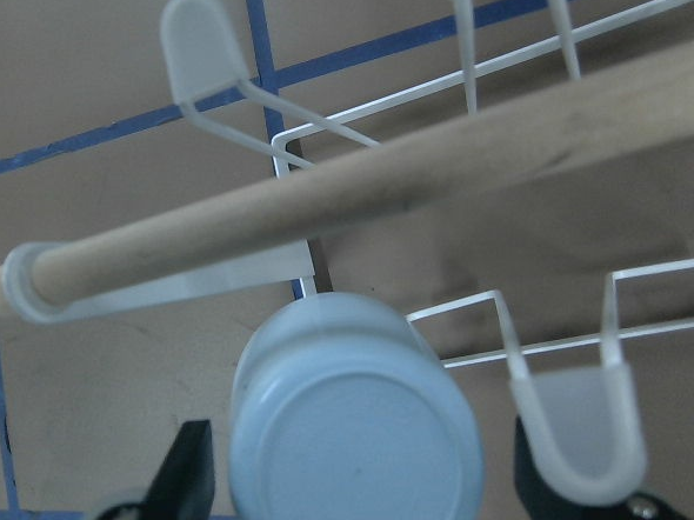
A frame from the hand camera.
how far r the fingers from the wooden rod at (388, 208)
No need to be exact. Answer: 9 centimeters
